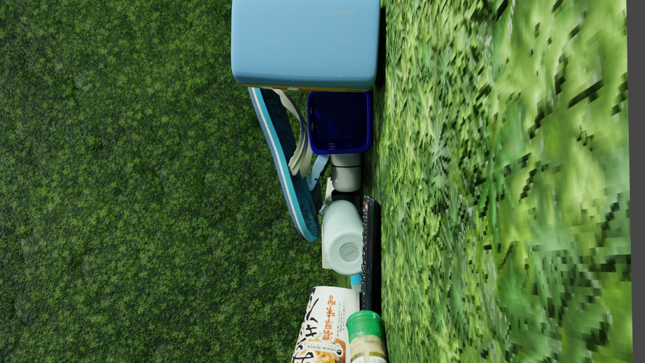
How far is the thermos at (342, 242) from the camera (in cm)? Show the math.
Edge pixels: (342, 200), (342, 274)
Actual size across the line of sight ~ 11.4 cm
Apparent size = 274 - 200 = 74 px
Focal length ~ 460 px
Distance from the camera = focal length * actual size / apparent size = 460 * 11.4 / 74 = 70.9 cm
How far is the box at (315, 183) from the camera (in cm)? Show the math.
Edge pixels: (325, 154), (316, 211)
Actual size across the line of sight ~ 10.4 cm
Apparent size = sqrt((325 - 316)**2 + (211 - 154)**2) = 58 px
Distance from the camera = focal length * actual size / apparent size = 460 * 10.4 / 58 = 82.5 cm
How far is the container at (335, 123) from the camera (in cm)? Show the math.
Edge pixels: (307, 122), (372, 122)
Actual size across the line of sight ~ 9.1 cm
Apparent size = 372 - 307 = 65 px
Distance from the camera = focal length * actual size / apparent size = 460 * 9.1 / 65 = 64.4 cm
